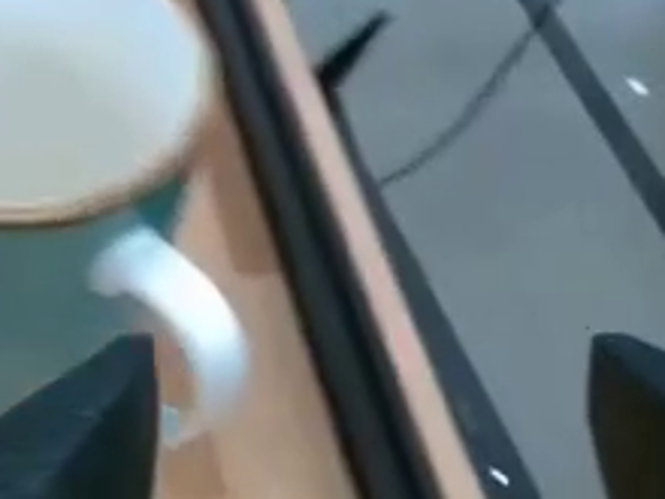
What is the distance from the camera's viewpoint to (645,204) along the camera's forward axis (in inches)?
66.81

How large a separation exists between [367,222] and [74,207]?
0.183 metres

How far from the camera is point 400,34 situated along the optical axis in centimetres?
182.6

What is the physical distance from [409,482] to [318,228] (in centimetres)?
9.8

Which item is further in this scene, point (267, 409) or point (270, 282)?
point (270, 282)

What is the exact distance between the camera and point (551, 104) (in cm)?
180.4

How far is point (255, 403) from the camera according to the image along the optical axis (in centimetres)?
31.5

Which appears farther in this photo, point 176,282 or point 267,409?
point 267,409

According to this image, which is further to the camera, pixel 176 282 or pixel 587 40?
pixel 587 40

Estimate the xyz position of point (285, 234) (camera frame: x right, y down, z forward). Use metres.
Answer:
(-0.017, -0.006, 0.348)

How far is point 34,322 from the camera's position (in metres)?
0.225

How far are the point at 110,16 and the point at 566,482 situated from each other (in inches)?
46.92

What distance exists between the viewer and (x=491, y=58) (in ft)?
6.059

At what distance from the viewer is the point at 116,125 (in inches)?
8.47

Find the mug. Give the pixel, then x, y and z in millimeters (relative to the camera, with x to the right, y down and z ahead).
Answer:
(4, 149), at (-69, -21, 204)

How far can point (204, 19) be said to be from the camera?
42.0cm

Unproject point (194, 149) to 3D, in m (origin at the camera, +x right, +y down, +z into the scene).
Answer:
(-0.031, -0.022, 0.219)

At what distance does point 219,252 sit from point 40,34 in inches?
5.32
